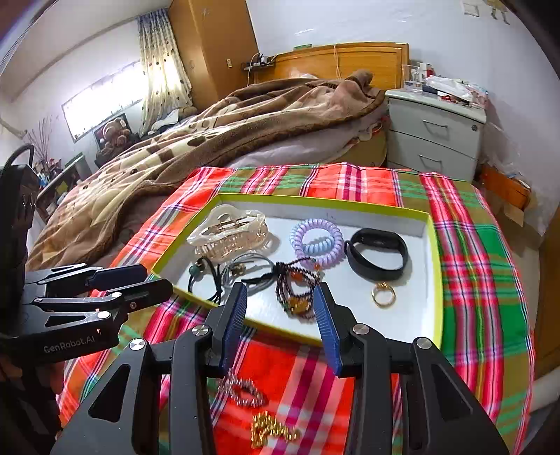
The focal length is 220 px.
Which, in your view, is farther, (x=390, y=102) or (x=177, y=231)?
(x=390, y=102)

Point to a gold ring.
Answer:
[383,296]

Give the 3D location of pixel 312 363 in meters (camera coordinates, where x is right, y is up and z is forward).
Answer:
(0.027, -0.100, 0.145)

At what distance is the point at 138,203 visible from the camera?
1.465 feet

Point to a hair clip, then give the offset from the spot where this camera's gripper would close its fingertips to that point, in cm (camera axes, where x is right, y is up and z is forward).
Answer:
(228, 234), offset (-5.4, 3.7, 9.2)

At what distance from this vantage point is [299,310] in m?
0.172

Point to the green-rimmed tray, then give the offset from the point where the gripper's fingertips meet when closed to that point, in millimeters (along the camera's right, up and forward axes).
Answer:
(436, 280), offset (132, -1, 14)

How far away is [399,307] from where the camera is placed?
6.30 inches

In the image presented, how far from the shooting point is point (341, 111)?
0.639m

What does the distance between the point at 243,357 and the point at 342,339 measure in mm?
118

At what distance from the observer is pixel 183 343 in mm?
68

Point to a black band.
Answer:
[378,257]

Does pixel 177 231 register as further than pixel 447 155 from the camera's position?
No

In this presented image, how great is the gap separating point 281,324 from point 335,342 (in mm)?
109

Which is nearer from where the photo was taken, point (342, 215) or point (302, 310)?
point (302, 310)

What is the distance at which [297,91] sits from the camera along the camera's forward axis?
0.931 metres

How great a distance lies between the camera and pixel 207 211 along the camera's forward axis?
284 mm

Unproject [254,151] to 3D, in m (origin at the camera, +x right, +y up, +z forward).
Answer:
(-0.062, 0.222, 0.539)

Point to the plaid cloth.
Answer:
(482, 252)

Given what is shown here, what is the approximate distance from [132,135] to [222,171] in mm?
2009

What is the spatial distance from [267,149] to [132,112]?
7.353ft

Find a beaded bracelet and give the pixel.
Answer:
(298,290)

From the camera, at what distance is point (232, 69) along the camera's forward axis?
1510 millimetres
